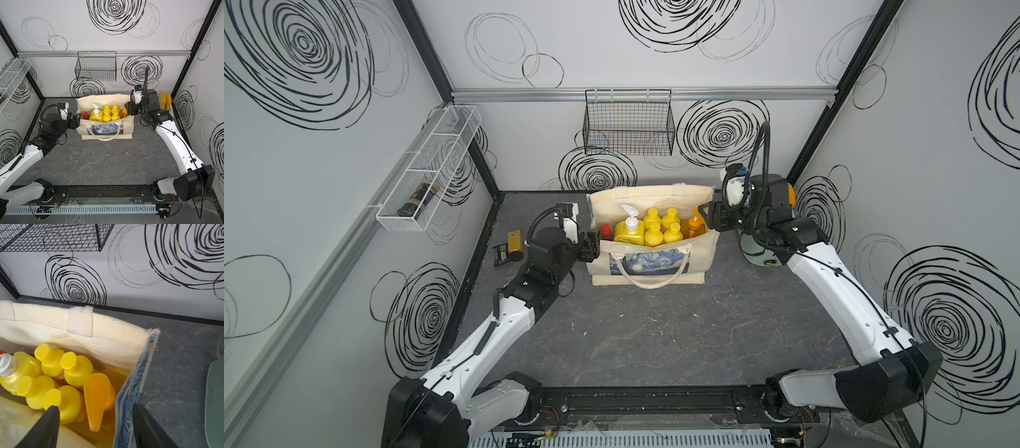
How far is it, along the gripper's heading, from the fingertips to the yellow pump bottle at pixel [23, 366]? I need it in meters. Leave out the unit.
0.125

How far sideways must you move the gripper to be aligned with the yellow pump bottle at pixel [23, 366]? I need it in meters. Leave out the unit. Use signs: + is right.
-0.134

how far to the amber pump bottle at pixel [96, 395] from the fingertips
I need it in meters. Leave out the unit.
0.048

